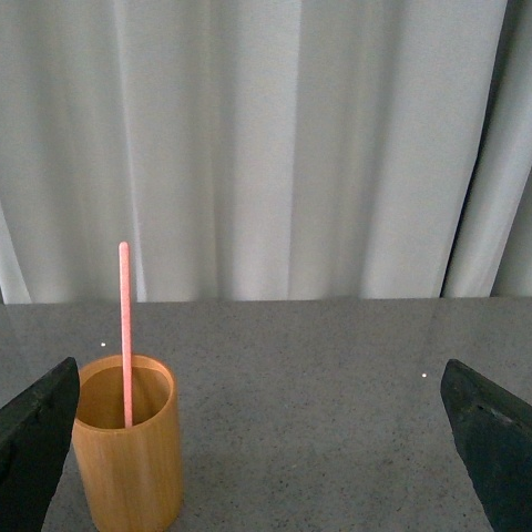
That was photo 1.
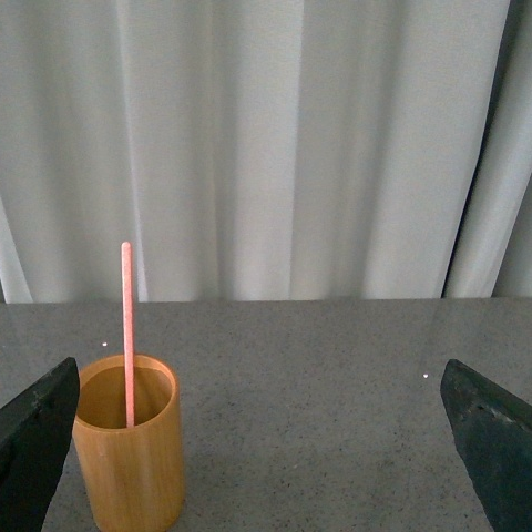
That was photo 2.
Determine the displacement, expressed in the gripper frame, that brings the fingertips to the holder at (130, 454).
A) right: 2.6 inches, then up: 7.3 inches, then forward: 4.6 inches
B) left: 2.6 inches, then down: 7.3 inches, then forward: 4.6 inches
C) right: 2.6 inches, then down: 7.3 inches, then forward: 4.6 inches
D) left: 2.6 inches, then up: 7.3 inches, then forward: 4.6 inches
B
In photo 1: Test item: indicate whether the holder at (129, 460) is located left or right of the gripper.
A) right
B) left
B
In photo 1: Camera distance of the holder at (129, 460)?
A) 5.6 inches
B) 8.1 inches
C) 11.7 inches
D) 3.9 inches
C
